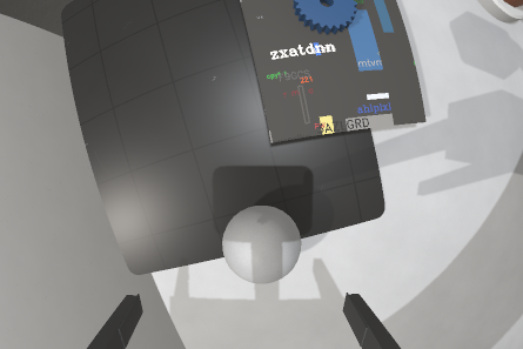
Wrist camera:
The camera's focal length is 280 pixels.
How far forward until the jaws are level with the book? Report lengths in inches. Answer in JSON.
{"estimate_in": 3.7}
The ball: how far above or below the gripper axis, as the wrist camera sees it? Report lengths in inches. Answer in JSON. Count down as positive.
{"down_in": -0.2}
Please estimate how far the ball lies ahead of the gripper tips along its pointing axis. Report lengths in inches. Answer in JSON.
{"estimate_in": 2.2}
In this image, how far are the gripper's fingertips from the point at (173, 8)? Report lengths in inches. Answer in JSON.
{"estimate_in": 9.1}
Across and up/down, how far is the book from where the TCP is pointing? Report lengths in inches. Answer in JSON. Positive means right and down.
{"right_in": 1.9, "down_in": -4.9}
Is the ball found on the right side of the jaws from the camera's view? Answer in JSON.
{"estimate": true}
